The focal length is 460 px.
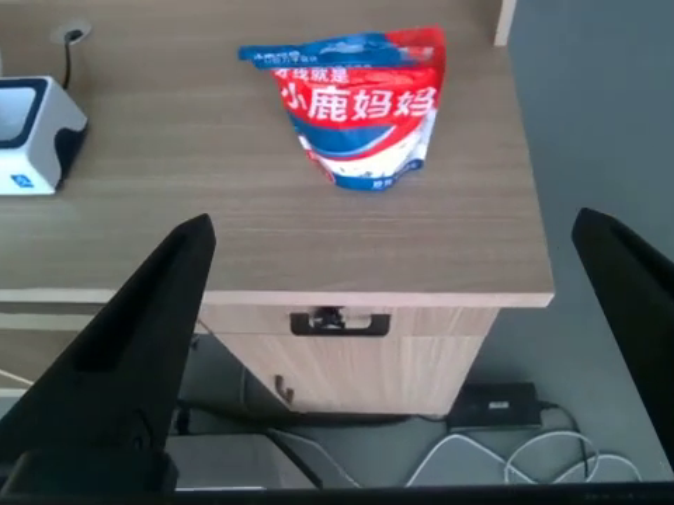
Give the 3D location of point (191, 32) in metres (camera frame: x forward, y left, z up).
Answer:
(0.643, 0.201, 0.307)

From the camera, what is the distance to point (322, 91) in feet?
1.242

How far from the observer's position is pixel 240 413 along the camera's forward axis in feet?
3.443

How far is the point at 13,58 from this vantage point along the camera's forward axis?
2.102 ft

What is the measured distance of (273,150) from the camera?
51.4 centimetres

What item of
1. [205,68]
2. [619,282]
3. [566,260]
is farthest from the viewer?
[566,260]

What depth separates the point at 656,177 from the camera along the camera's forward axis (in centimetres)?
133.5

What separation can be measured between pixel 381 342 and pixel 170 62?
45.7 cm

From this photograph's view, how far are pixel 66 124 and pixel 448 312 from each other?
1.531ft

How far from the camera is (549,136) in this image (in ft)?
4.699

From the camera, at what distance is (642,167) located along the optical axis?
1356mm

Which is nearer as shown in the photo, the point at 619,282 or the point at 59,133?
the point at 619,282

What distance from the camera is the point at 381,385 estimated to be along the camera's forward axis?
2.431 ft

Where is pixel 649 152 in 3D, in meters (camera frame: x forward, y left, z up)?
(1.388, -0.987, 0.317)

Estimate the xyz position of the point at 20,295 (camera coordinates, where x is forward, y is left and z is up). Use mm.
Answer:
(452, 305, -41)

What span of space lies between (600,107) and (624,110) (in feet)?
0.257

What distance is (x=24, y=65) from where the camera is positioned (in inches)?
24.76

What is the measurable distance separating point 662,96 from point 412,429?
141.7cm

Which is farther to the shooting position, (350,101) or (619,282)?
(350,101)

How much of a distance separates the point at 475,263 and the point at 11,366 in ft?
3.059

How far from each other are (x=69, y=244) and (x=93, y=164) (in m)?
0.106

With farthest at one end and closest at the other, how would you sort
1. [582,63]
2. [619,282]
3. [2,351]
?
[582,63] > [2,351] > [619,282]

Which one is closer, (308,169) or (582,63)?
(308,169)
